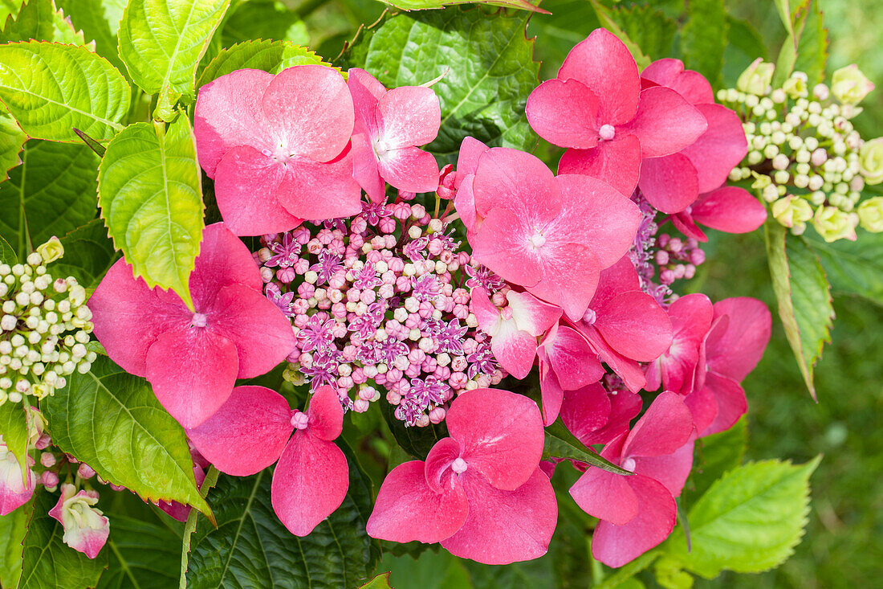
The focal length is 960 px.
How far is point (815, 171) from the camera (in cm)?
31.1
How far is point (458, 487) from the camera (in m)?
0.24
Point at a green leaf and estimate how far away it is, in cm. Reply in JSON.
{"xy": [274, 546], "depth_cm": 26.9}
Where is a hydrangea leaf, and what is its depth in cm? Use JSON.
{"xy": [155, 202], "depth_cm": 22.3}
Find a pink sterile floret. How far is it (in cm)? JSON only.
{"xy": [195, 334], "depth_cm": 23.4}
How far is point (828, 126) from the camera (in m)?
0.31
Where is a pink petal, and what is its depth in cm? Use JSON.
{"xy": [132, 316], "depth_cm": 23.2}
